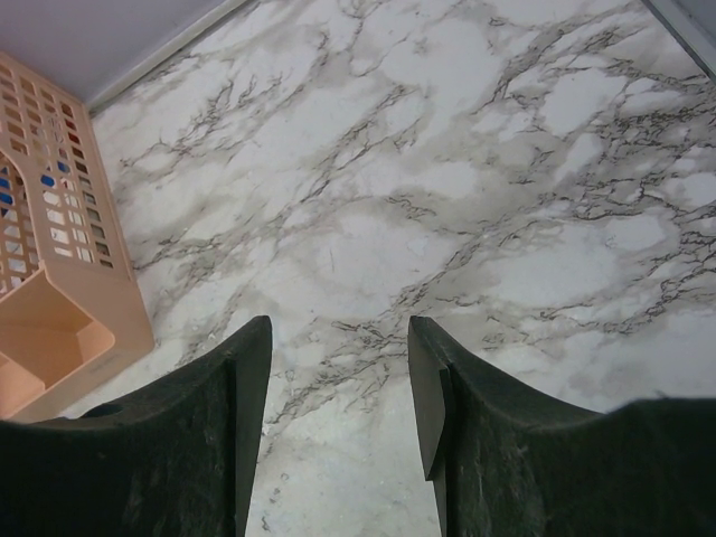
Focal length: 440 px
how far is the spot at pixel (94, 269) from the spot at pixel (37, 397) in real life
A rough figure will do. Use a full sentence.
The spot at pixel (37, 397) and the spot at pixel (94, 269) are 117 mm apart.

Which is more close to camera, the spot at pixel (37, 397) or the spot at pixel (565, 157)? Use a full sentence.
Measured from the camera, the closer of the spot at pixel (37, 397) and the spot at pixel (565, 157) is the spot at pixel (565, 157).

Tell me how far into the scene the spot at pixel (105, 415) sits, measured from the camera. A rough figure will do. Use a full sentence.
The spot at pixel (105, 415) lies at roughly 69 mm from the camera.

